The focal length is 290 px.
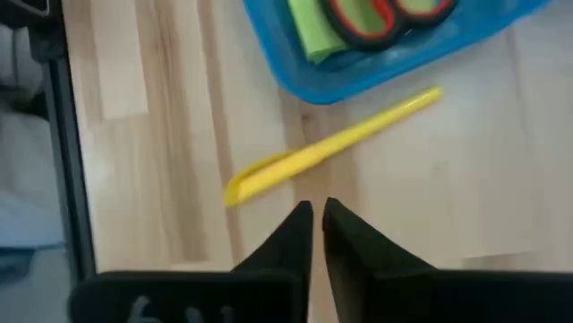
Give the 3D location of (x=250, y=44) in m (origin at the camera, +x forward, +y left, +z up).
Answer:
(0.181, 0.024, 0.074)

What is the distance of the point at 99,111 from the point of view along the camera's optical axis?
0.643 feet

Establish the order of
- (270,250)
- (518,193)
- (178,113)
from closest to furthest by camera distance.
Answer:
(270,250), (518,193), (178,113)

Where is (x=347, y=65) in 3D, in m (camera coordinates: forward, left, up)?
(0.164, -0.033, 0.055)

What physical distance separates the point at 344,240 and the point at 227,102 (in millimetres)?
134

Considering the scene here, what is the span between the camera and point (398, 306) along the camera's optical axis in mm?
46

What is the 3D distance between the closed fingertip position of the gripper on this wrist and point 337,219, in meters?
0.024

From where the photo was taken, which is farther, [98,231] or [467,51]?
[98,231]

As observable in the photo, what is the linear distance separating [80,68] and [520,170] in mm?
281

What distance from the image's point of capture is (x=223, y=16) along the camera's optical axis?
0.184 m

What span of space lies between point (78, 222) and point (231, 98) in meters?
0.135

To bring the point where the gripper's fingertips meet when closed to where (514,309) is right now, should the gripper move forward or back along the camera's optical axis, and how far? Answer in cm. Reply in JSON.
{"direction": "back", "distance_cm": 7.4}

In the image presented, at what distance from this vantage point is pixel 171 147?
18.8 centimetres

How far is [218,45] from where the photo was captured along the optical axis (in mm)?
184

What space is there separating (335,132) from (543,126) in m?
0.111

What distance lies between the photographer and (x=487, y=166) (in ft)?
0.521

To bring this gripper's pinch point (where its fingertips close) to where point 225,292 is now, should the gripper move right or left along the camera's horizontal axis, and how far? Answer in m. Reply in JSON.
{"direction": "left", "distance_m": 0.018}

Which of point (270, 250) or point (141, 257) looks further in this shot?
point (141, 257)

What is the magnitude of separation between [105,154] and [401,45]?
0.649 ft

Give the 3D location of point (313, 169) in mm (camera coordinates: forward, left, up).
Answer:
(174, -15, -4)

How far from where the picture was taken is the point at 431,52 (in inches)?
6.06

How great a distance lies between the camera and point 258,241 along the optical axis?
0.586 feet

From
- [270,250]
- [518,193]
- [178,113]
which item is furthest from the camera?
[178,113]

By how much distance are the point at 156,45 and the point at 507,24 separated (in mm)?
205

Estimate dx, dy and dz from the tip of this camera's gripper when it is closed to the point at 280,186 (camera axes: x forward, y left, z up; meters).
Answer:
(0.068, 0.016, 0.005)

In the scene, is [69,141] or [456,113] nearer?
[456,113]

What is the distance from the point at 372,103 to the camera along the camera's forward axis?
0.169 meters
